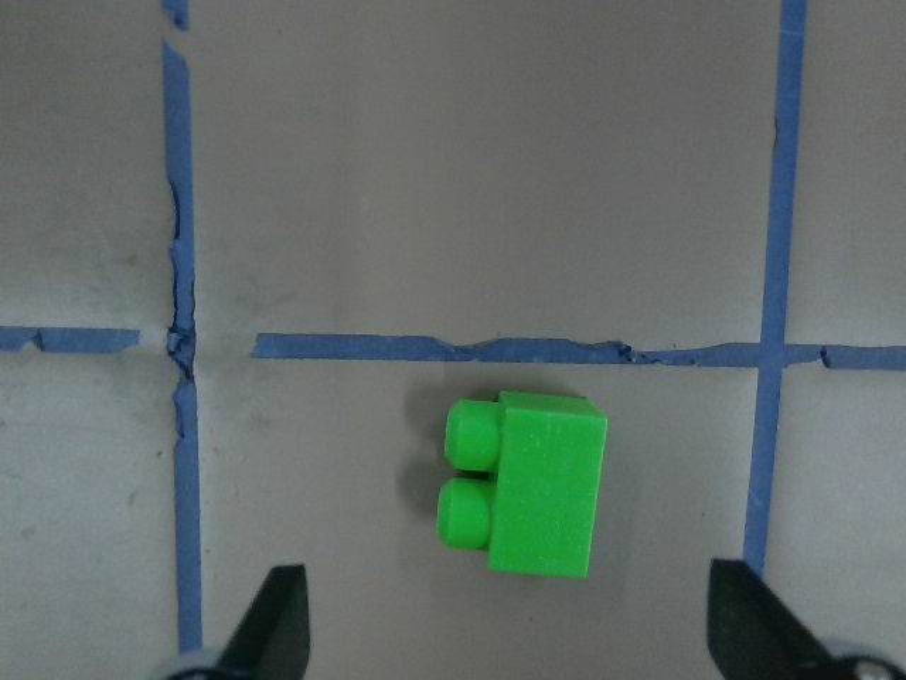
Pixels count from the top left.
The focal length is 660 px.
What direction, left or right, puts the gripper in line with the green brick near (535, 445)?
Right.
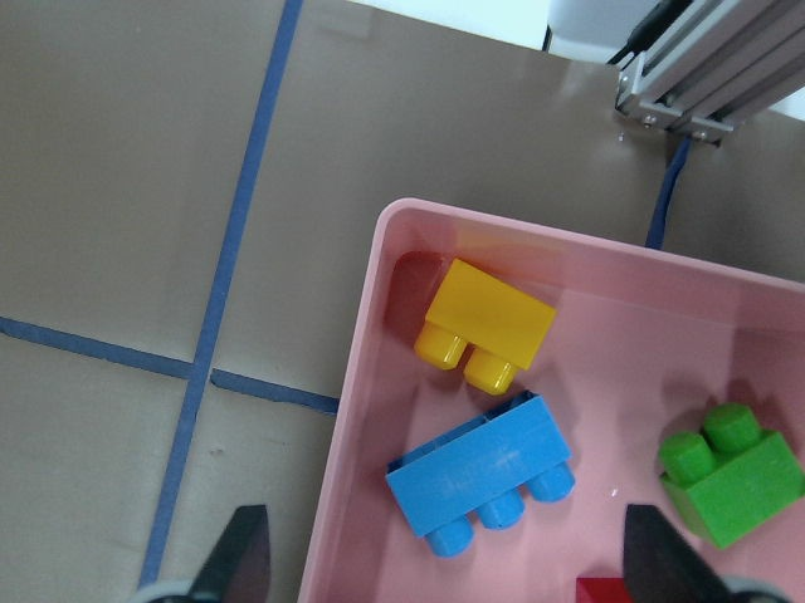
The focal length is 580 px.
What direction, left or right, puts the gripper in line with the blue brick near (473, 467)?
Right.
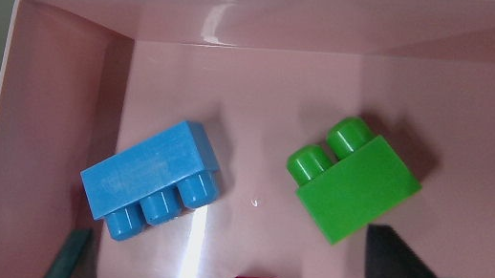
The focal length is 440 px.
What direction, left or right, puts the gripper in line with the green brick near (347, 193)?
Right.
